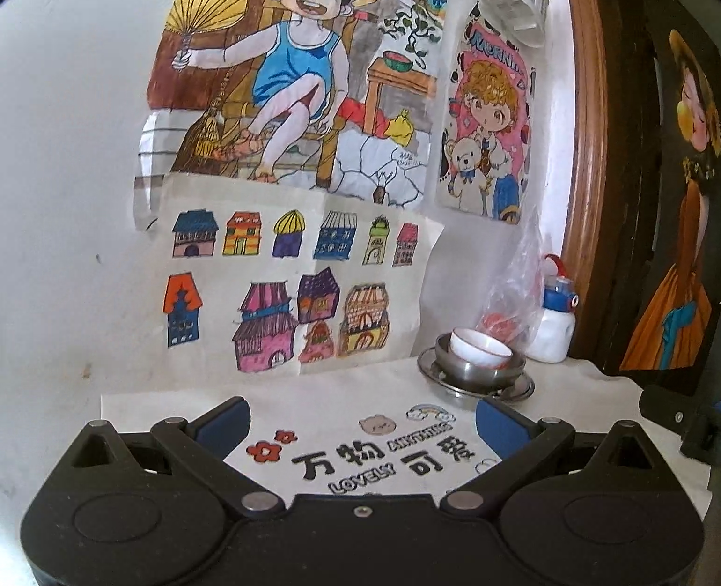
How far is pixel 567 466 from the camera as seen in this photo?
7.8 centimetres

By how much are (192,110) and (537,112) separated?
653 millimetres

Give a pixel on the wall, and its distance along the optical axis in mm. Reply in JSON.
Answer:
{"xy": [70, 196], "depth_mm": 241}

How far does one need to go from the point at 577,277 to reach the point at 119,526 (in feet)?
2.497

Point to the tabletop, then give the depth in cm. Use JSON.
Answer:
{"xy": [383, 455], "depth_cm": 30.5}

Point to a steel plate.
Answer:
(476,391)

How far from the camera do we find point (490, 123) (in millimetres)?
530

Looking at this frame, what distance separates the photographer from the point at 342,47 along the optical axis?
351mm

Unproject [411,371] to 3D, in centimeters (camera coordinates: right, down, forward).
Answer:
(7.4, 11.3, 49.2)

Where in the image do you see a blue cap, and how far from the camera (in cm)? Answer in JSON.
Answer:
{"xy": [559, 300], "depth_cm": 55.3}

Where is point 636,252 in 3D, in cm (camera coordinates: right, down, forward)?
(71.9, -12.0, 70.1)

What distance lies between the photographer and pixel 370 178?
430 mm

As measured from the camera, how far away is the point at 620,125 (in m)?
0.563

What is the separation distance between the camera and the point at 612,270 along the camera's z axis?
688mm

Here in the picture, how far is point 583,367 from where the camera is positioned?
560mm

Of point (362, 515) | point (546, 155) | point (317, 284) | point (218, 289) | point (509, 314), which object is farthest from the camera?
point (546, 155)

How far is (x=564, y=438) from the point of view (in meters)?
0.077

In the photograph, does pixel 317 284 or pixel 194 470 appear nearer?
pixel 194 470

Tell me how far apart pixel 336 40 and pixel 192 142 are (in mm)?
210

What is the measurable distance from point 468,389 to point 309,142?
0.348 m

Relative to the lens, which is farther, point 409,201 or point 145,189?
point 409,201
